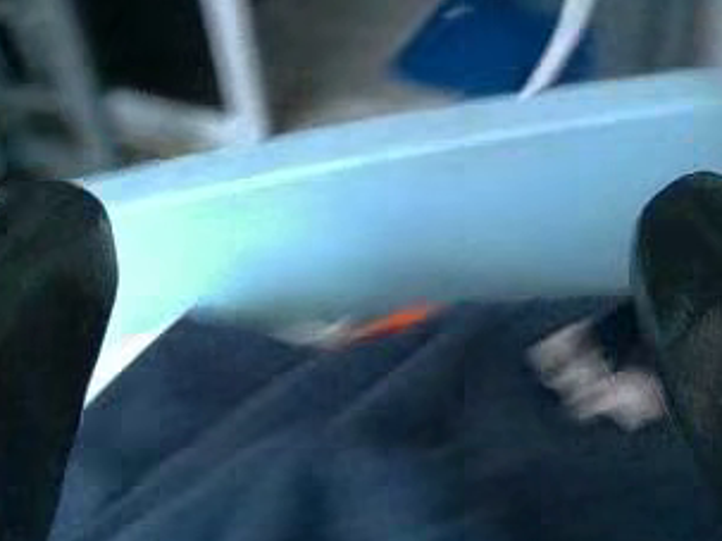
Tell me the distance from the viewpoint to the surface at column 439, row 156. (Unit: inches) Roughly is fine. Digits only. 14
Which is nearer in depth, the surface at column 289, row 260 or the surface at column 39, row 461? surface at column 39, row 461
How far is the surface at column 39, row 461 from the surface at column 377, row 179? (Unit: inches) Roughly is fine. Digits only. 11
